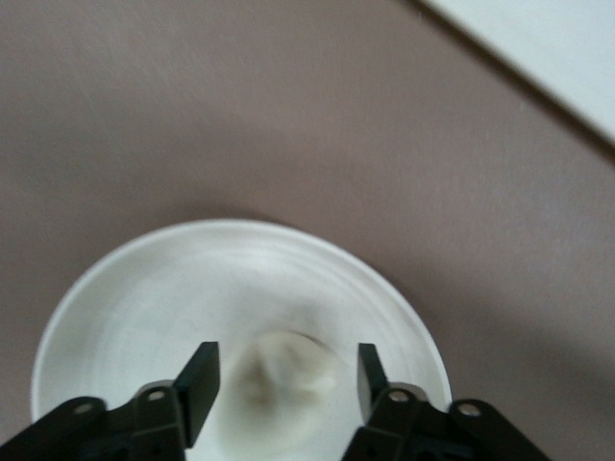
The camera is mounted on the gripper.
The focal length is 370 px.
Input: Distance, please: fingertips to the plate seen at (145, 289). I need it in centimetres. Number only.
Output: 8.0
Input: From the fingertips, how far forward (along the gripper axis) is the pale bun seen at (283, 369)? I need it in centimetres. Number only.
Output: 2.8
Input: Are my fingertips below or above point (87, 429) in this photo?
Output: Above.
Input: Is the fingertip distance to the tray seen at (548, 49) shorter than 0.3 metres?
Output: Yes.
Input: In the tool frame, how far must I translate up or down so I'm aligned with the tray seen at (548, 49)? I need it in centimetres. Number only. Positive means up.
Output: 14.3
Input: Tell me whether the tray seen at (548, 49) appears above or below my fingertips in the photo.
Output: Above.
